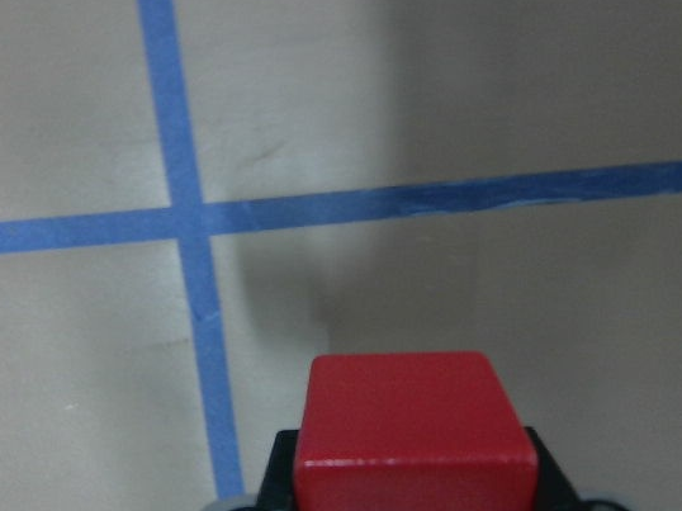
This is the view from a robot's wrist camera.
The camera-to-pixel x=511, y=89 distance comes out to 0.178 meters.
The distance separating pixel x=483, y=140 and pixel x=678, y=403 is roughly 0.120 meters.
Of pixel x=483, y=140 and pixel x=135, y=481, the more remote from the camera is pixel x=135, y=481.
